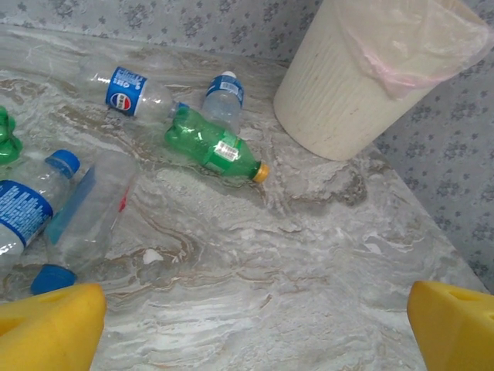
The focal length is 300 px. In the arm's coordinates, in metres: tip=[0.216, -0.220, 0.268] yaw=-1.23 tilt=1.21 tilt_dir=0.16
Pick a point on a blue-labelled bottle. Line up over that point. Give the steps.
Blue-labelled bottle: at (35, 189)
Where the gripper would land: below the image
Gap right in the image ≈ -0.134 m
Gap up in the image ≈ 0.147 m
Image right, in the arm's axes = (cos(yaw), sin(yaw)) = (cos(-1.23), sin(-1.23)) = (0.334, -0.942)
Image up, in the arm's axes = (-sin(yaw), cos(yaw)) = (0.942, 0.334)
Move = gap right * image right + gap up * image up = -0.134 * (0.334, -0.942) + 0.147 * (0.942, 0.334) = (0.094, 0.175) m
Goal = tip + move = (0.216, -0.220) + (0.094, 0.175) = (0.310, -0.045) m
Length of the move = sqrt(0.094^2 + 0.175^2) = 0.199 m
Lined up already (within 0.02 m)? 0.199 >= 0.02, so no
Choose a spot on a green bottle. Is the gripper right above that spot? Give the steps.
Green bottle: at (217, 148)
Where the gripper would land: below the image
Gap right in the image ≈ 0.035 m
Gap up in the image ≈ 0.281 m
Image right, in the arm's axes = (cos(yaw), sin(yaw)) = (cos(-1.23), sin(-1.23)) = (0.334, -0.942)
Image up, in the arm's axes = (-sin(yaw), cos(yaw)) = (0.942, 0.334)
Move = gap right * image right + gap up * image up = 0.035 * (0.334, -0.942) + 0.281 * (0.942, 0.334) = (0.276, 0.061) m
Goal = tip + move = (0.216, -0.220) + (0.276, 0.061) = (0.492, -0.159) m
Length of the move = sqrt(0.276^2 + 0.061^2) = 0.283 m
Lined up (within 0.02 m)? 0.283 >= 0.02, so no
